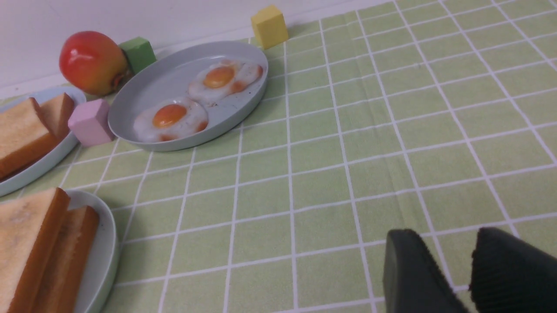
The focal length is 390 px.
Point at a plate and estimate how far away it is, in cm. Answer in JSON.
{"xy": [159, 84], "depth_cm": 49.9}
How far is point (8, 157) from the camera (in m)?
0.402
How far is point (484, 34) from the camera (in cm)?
40.9
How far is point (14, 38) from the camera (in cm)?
58.1
